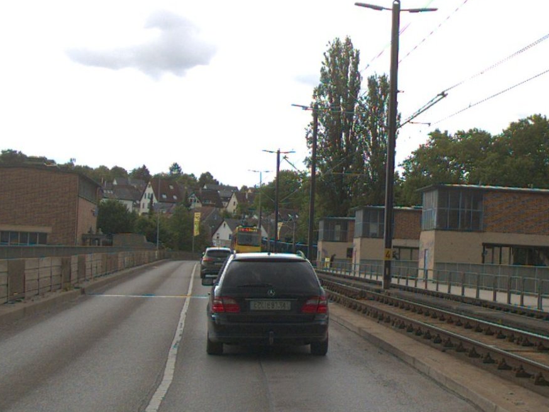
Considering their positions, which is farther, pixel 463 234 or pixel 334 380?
pixel 463 234

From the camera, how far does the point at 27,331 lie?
17.9 m

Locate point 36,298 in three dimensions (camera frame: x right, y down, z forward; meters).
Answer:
(-5.48, 2.05, 23.76)

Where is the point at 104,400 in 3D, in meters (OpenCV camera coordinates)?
(-1.75, 1.91, 10.49)

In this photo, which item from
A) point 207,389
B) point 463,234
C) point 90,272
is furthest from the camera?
point 463,234

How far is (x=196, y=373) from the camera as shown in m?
12.7

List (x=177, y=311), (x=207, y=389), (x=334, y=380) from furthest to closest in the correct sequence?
(x=177, y=311)
(x=334, y=380)
(x=207, y=389)

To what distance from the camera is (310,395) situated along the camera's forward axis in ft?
35.5

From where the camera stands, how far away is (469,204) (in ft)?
192

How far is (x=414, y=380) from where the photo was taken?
1198 centimetres

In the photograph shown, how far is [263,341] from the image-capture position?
1366 centimetres

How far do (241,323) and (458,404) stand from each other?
4139 millimetres

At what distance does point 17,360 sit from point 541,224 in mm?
48896

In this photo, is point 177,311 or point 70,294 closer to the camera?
point 177,311

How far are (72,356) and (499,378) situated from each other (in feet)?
19.4

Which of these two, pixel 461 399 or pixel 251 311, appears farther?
pixel 251 311

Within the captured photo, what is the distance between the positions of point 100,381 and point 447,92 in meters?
25.3

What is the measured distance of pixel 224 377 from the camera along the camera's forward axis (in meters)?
12.4

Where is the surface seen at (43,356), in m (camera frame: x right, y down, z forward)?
(-3.19, 1.98, 14.17)

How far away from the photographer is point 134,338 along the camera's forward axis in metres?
17.2

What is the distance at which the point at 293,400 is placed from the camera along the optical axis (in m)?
10.4

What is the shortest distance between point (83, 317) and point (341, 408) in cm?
1248

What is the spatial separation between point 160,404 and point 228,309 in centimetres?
361
